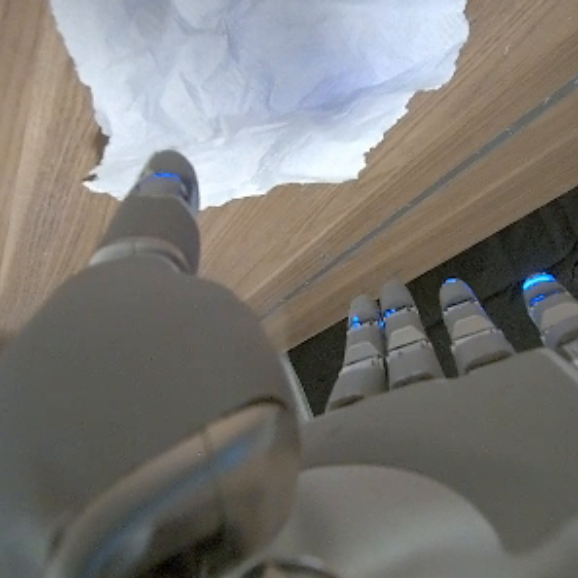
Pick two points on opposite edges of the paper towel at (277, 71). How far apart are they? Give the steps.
Real span ≈ 20.4 cm
Edges: (76, 65), (447, 77)
Span in pixels = sqrt((447 - 76)^2 + (77 - 65)^2) = 371 px
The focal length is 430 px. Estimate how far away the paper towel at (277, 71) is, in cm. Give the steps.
Depth = focal length * real span / span in pixels = 430 * 20.4 / 371 = 23.6 cm
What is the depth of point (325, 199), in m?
0.40
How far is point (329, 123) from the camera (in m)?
0.28
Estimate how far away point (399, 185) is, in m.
0.42
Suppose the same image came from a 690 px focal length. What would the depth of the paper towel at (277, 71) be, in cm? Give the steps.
Depth = focal length * real span / span in pixels = 690 * 20.4 / 371 = 37.9 cm
